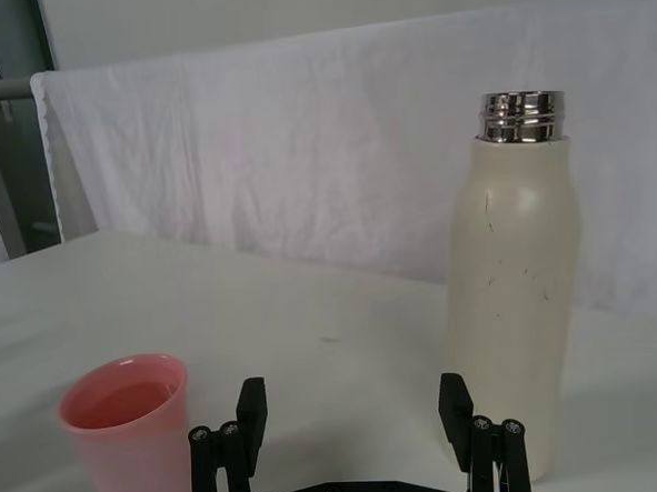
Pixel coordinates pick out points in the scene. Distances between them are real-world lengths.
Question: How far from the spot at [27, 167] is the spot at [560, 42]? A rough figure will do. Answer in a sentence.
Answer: It comes to 145 centimeters.

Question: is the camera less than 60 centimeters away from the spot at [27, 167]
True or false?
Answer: False

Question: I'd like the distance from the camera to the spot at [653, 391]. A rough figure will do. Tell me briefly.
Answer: About 33 centimeters.

